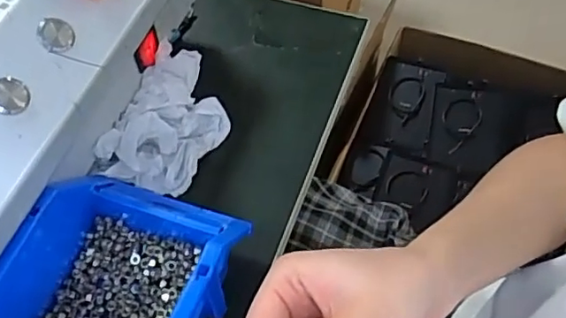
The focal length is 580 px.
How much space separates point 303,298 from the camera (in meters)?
0.287

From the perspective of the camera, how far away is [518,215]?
15.27 inches

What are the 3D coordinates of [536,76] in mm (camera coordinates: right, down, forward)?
(470, -154, 1086)

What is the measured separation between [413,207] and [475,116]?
20.3cm

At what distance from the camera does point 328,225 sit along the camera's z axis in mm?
568

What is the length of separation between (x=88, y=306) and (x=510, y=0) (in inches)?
70.59

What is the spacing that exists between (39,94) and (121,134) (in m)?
0.096

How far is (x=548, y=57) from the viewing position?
1.894 metres

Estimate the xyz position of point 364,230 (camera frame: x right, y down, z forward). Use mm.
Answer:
(81, 71, 578)

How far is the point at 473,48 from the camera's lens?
112.2 centimetres

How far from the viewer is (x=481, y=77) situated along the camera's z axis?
42.00 inches

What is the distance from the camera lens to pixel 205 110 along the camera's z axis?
17.93 inches

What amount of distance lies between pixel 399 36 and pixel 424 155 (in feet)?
0.868

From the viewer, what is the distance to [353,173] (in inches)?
39.57

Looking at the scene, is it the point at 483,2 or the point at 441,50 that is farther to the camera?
the point at 483,2

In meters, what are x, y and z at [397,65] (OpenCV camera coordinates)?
(0.216, -0.176, 1.096)

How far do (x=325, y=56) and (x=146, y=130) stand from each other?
176 millimetres

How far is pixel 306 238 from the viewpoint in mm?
561

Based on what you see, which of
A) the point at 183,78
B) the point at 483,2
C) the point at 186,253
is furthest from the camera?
the point at 483,2

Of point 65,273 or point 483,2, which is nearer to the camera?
point 65,273

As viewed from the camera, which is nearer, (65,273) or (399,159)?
(65,273)

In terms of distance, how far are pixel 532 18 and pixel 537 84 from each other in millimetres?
918

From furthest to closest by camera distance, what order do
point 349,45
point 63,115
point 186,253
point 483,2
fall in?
point 483,2 > point 349,45 > point 186,253 > point 63,115
